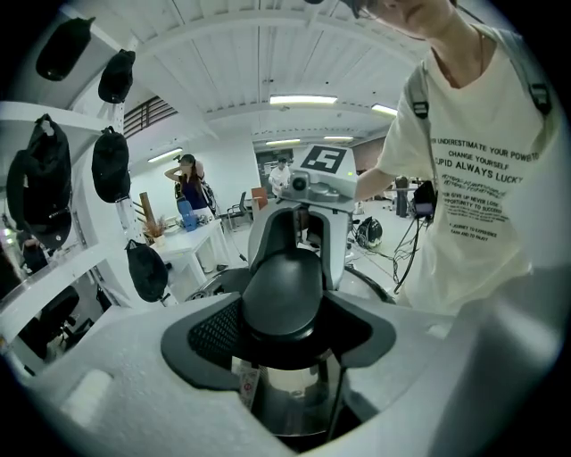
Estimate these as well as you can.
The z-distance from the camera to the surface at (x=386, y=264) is 1.42 m.
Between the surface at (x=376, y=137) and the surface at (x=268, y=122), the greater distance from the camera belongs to the surface at (x=376, y=137).
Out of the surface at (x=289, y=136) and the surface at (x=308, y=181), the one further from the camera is the surface at (x=289, y=136).
